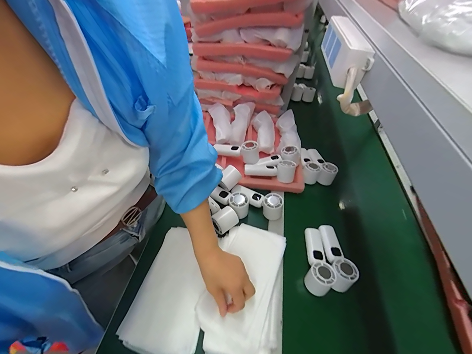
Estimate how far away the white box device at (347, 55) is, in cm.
32.2
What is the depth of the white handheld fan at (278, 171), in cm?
64.3
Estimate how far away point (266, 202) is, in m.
0.575
